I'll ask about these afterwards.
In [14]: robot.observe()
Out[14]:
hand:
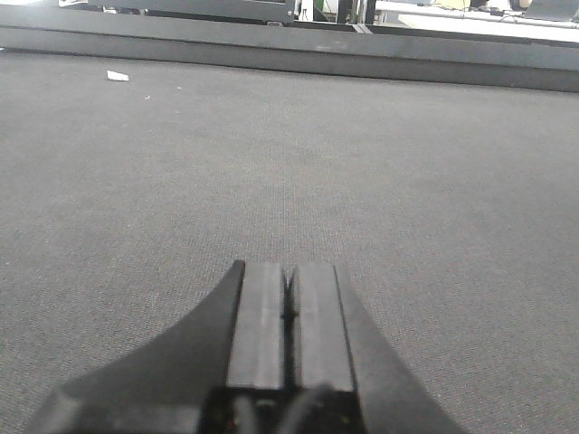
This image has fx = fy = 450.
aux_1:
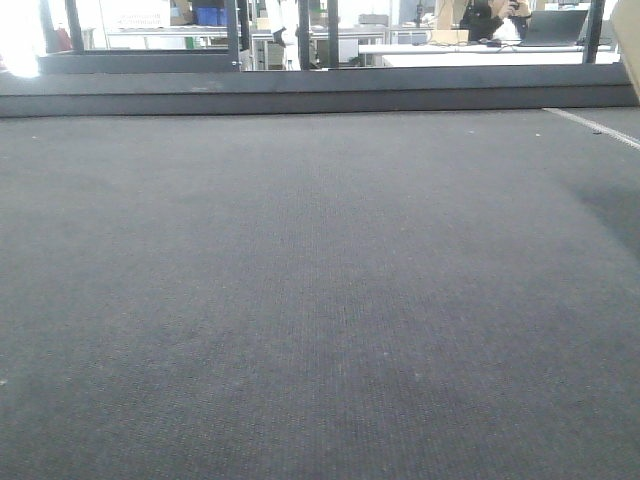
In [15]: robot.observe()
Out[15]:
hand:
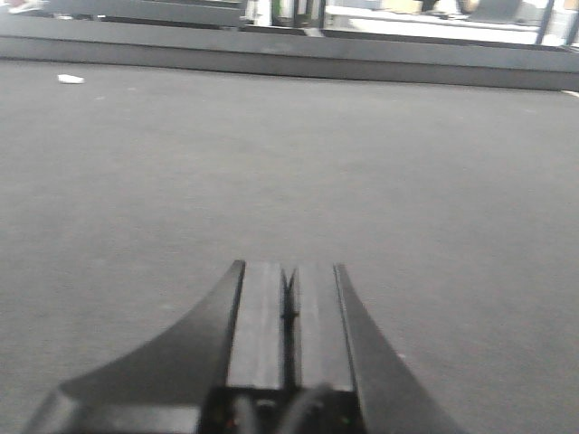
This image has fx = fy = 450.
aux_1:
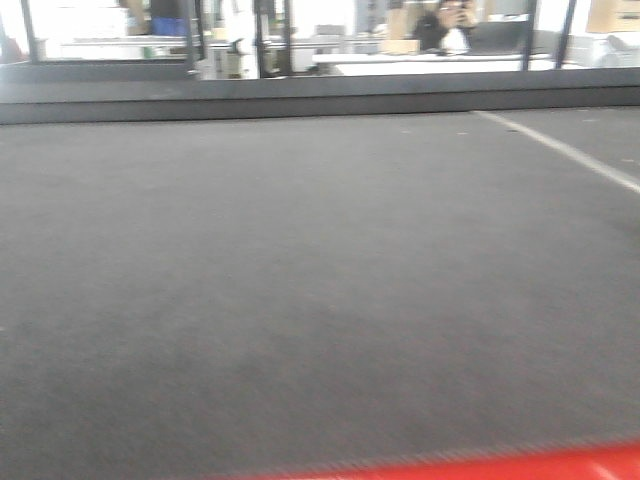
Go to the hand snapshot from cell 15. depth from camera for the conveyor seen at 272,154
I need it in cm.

~55.9 centimeters

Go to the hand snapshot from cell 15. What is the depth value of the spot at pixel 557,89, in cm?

~102.4 centimeters

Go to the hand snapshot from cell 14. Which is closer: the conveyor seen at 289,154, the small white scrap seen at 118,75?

the conveyor

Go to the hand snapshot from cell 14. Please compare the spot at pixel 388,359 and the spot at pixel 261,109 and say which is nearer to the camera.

the spot at pixel 388,359

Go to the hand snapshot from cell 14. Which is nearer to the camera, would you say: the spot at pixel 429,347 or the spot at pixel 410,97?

the spot at pixel 429,347

